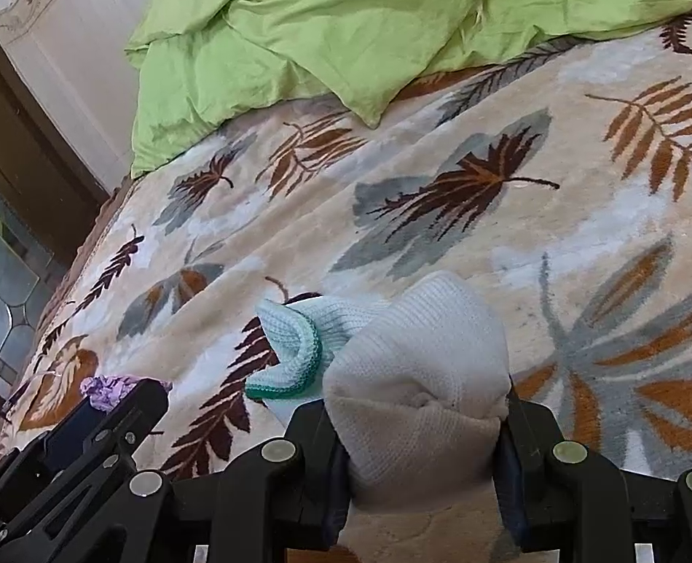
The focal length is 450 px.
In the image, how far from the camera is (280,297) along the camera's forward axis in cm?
30.8

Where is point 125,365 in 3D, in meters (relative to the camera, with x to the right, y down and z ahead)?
(-0.188, 0.073, 0.343)

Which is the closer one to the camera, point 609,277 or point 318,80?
point 609,277

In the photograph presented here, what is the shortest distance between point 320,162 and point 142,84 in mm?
430

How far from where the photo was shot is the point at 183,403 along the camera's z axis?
0.286 m

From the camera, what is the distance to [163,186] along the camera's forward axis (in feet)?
1.933

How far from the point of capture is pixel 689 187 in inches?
7.60

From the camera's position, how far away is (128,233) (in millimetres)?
558

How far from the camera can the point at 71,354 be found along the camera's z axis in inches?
15.77

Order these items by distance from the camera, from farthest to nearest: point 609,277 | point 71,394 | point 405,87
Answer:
1. point 405,87
2. point 71,394
3. point 609,277

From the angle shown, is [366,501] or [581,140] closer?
[366,501]

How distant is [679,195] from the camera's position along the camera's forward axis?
194 millimetres

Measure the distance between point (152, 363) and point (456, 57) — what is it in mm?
397

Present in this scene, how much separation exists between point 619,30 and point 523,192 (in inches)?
10.09

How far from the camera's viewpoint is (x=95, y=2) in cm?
74.6

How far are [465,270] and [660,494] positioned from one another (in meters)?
0.189

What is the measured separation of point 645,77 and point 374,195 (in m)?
0.244

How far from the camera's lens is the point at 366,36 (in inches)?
15.30

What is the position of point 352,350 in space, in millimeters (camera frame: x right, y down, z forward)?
(1, 14, 91)

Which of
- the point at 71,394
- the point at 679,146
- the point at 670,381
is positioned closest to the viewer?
the point at 670,381

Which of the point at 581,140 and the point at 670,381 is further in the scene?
the point at 581,140

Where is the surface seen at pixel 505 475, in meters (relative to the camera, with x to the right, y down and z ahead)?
(0.031, 0.040, 0.081)

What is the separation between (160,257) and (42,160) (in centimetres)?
72.8
